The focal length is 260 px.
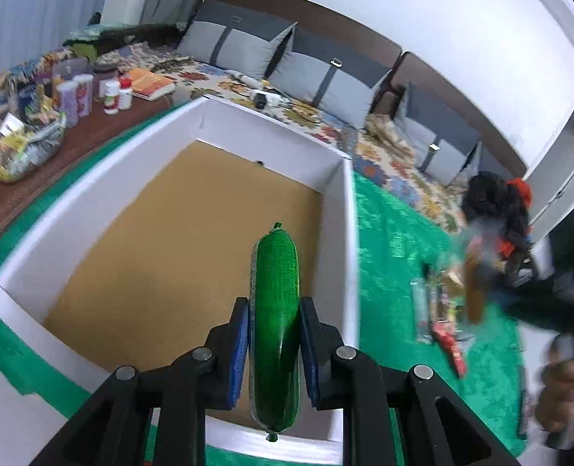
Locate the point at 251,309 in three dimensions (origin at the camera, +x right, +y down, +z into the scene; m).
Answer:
(-0.015, 0.032, 0.104)

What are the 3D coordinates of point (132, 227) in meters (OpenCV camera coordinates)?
(-0.205, -0.008, 0.296)

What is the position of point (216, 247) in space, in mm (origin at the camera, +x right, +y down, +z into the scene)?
(-96, 20, 340)

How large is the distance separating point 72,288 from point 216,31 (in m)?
1.399

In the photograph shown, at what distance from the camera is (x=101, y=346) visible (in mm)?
192

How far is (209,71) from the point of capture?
1.049 m

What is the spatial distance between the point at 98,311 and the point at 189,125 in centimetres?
33.9

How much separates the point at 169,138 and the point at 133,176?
0.317 feet

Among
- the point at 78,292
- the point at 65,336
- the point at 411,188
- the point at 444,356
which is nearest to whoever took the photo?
the point at 65,336

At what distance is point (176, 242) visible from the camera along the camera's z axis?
12.41 inches

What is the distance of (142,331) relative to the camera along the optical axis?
225 mm

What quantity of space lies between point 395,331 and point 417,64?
1476 millimetres

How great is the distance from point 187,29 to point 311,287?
1552 millimetres

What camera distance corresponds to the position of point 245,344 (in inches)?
3.61

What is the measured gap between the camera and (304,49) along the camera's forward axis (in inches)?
42.35

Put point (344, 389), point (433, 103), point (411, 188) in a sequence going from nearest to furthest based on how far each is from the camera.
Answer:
point (344, 389), point (411, 188), point (433, 103)

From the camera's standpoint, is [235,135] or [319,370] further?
[235,135]

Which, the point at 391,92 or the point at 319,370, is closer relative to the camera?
the point at 319,370

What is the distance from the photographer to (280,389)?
0.085 meters

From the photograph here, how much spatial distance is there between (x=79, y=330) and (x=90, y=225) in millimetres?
122

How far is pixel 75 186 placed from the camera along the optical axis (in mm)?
191

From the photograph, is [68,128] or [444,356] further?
[68,128]

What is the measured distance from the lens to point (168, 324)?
0.802 ft
